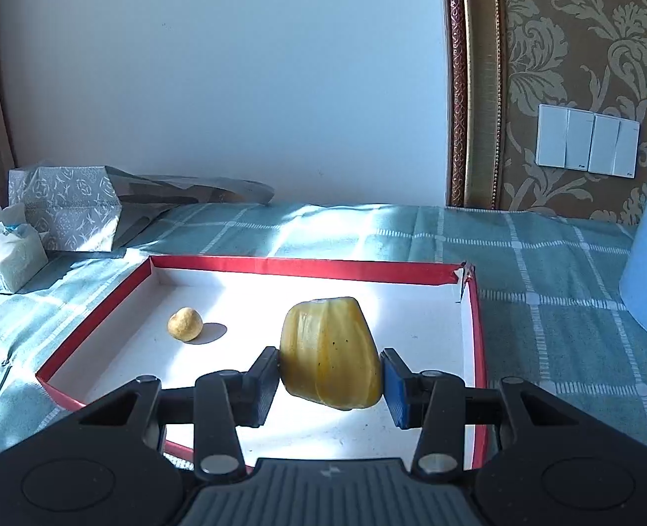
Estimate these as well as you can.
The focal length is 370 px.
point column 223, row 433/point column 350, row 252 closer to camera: point column 223, row 433
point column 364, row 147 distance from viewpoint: 60.6 centimetres
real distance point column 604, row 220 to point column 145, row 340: 63.7 centimetres
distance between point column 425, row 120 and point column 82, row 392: 58.1 centimetres
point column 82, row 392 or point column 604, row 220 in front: point column 82, row 392
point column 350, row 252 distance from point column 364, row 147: 27.9 centimetres
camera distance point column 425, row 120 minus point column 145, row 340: 25.7 centimetres
